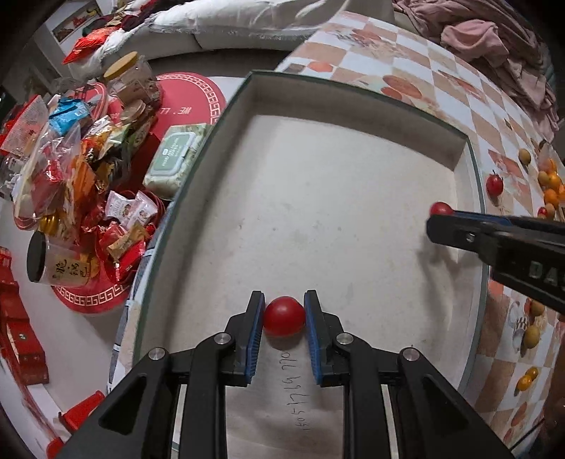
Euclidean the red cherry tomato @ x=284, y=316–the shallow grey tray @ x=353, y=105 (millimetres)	179
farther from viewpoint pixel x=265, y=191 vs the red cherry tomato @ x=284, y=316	pixel x=265, y=191
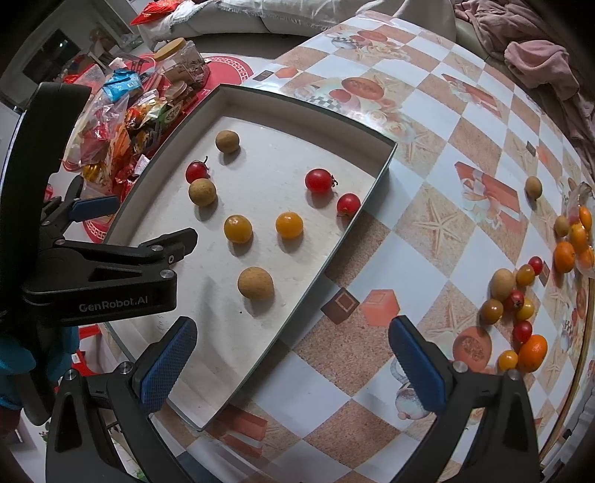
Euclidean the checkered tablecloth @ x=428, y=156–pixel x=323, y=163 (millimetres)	107
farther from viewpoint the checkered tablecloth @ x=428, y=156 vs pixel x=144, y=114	pixel x=144, y=114
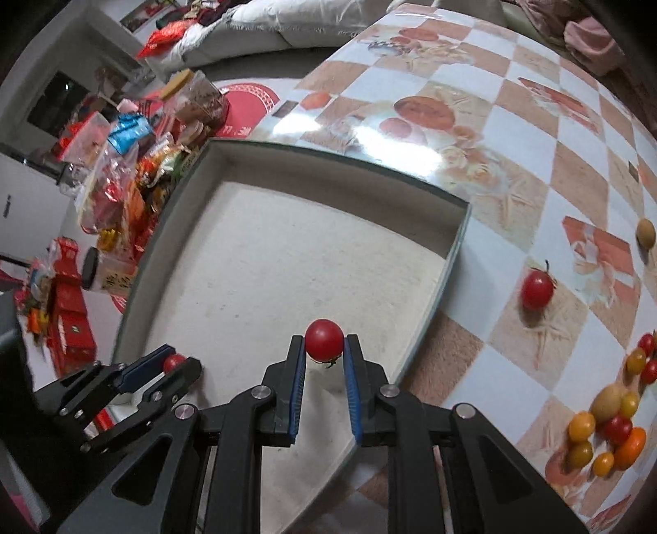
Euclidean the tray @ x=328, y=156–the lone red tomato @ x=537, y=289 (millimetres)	147
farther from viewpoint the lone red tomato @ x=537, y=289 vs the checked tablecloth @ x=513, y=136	checked tablecloth
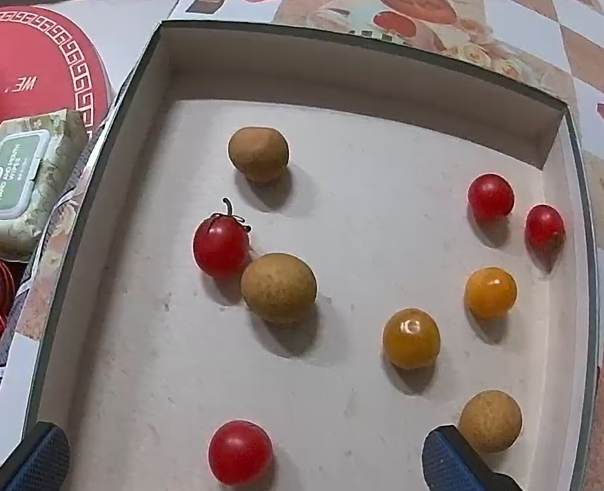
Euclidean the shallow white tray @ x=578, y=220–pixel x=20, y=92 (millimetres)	596
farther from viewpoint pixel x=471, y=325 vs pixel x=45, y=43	pixel x=45, y=43
